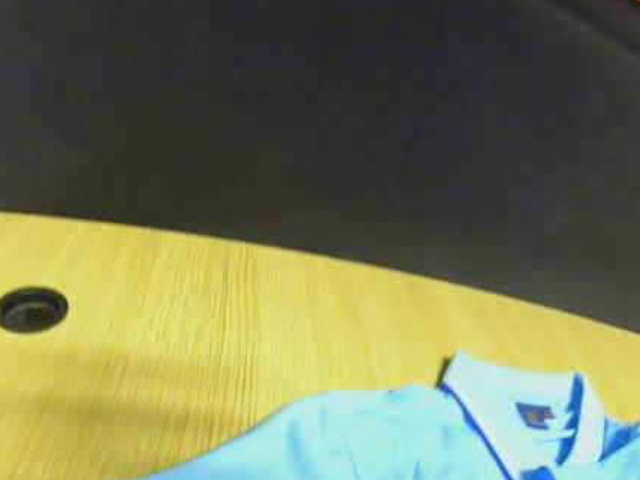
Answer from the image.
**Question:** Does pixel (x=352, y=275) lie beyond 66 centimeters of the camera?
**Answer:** No

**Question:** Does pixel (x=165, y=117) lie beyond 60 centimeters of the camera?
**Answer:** No

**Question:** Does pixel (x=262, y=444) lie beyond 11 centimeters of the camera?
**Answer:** Yes

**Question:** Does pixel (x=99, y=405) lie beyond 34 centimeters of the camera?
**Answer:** No

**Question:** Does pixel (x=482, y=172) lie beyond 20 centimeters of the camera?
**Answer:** Yes

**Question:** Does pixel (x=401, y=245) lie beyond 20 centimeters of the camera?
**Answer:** Yes

